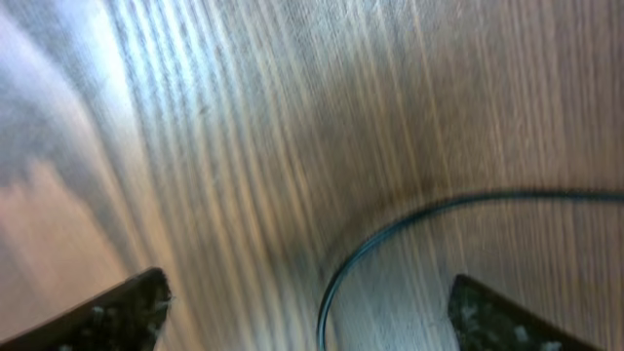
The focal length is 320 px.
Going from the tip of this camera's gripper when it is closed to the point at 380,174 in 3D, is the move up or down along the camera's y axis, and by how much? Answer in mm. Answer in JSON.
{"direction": "up", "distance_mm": 35}

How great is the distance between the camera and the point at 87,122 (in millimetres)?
122

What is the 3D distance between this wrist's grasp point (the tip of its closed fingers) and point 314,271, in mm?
30

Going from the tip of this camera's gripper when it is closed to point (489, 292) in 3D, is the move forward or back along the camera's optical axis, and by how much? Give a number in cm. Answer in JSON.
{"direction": "back", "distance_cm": 1.7}

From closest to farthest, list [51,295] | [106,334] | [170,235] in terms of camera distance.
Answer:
[106,334] → [170,235] → [51,295]

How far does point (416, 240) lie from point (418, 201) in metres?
0.015

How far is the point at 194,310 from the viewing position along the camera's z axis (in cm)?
14.4

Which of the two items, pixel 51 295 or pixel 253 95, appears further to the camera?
pixel 51 295

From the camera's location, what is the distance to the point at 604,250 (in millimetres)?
103

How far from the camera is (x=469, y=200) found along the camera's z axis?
10.5 centimetres

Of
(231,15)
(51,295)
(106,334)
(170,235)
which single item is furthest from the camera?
(51,295)

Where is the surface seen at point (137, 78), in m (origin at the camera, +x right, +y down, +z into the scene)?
(-0.063, -0.035, 0.113)

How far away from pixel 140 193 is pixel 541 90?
0.146 meters

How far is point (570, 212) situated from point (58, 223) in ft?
0.668

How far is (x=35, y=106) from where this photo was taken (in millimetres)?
124

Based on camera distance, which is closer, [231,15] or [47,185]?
[231,15]

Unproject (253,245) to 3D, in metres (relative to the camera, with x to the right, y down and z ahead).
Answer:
(-0.024, 0.027, 0.126)

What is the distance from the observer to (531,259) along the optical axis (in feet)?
0.356

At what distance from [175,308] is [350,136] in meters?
0.114

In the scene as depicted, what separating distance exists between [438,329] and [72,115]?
0.166m

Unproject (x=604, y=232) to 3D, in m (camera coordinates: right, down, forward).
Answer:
(0.095, 0.018, 0.101)

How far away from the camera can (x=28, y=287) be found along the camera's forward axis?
16.0 cm

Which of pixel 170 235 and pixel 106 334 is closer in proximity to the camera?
pixel 106 334

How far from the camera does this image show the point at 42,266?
15.3 centimetres

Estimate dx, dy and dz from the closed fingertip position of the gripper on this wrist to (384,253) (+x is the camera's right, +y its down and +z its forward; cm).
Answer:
(2.8, -0.5, 2.2)

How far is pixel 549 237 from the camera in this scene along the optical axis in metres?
0.105

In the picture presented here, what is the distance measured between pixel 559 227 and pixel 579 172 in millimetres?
19
